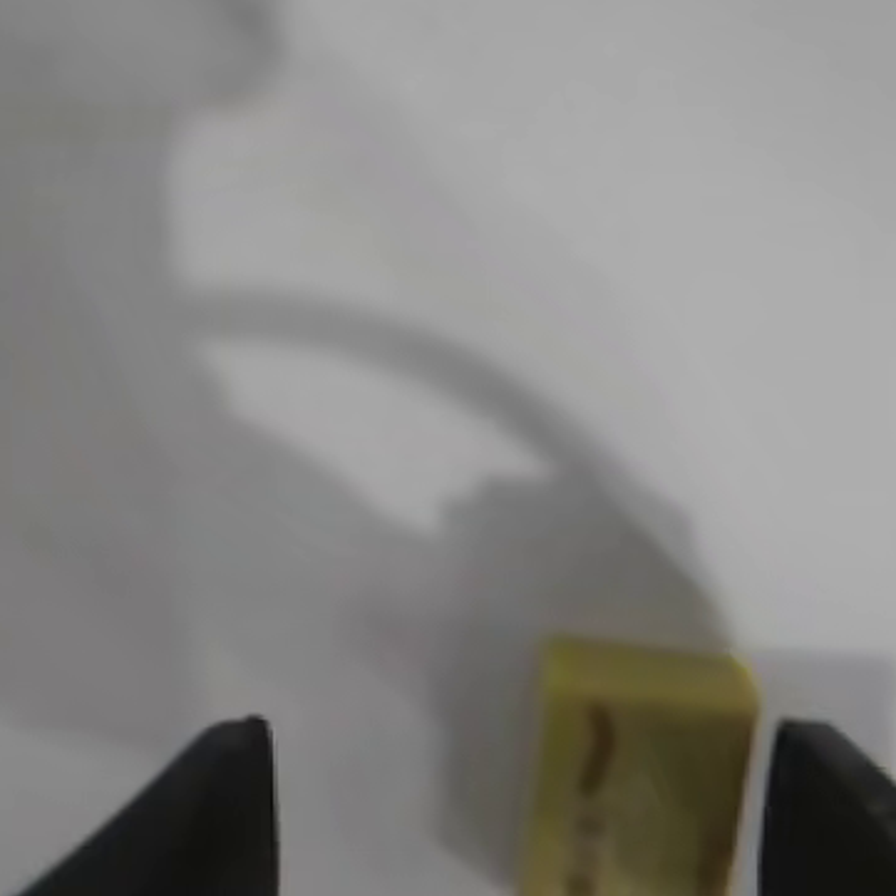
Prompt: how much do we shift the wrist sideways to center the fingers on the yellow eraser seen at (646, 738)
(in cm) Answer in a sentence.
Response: To line the gripper up with the yellow eraser seen at (646, 738), it needs to move 1.3cm right.

